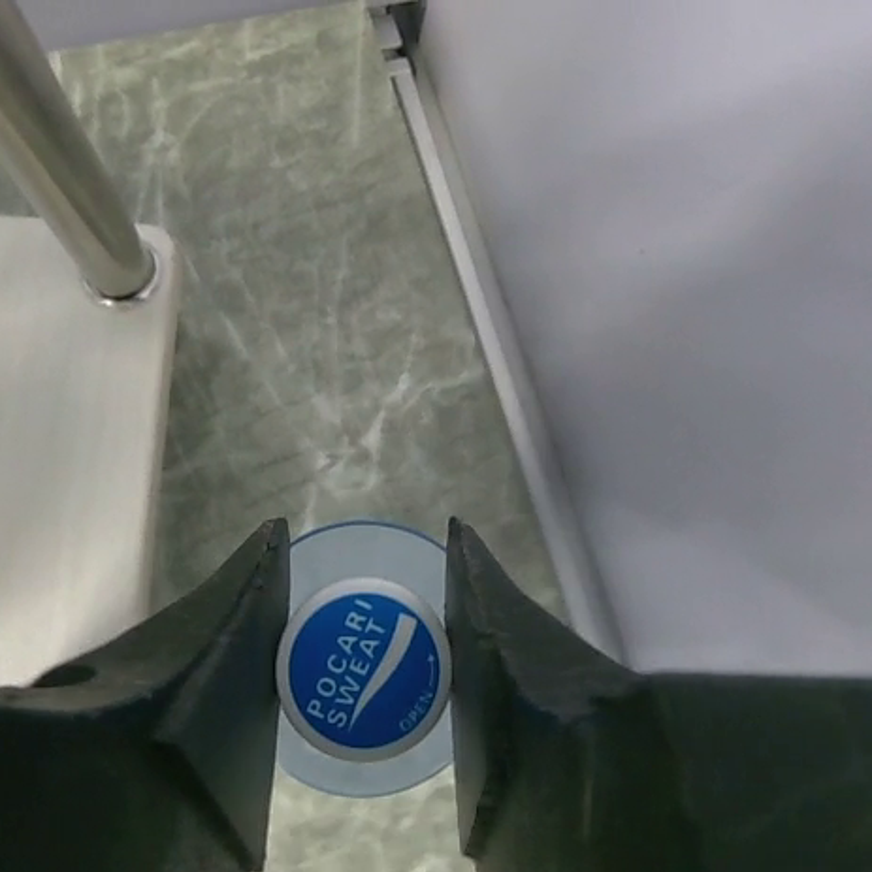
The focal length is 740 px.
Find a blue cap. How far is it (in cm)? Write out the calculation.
Pixel: (366, 660)
Edges: (363, 579), (363, 761)
Size in pixels = 761 - 579 = 182 px
Physical size: about 2.9 cm
Depth = focal length * physical size / size in pixels = 740 * 2.9 / 182 = 11.8 cm
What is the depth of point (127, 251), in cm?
25.6
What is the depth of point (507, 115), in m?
0.343
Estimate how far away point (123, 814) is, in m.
0.061
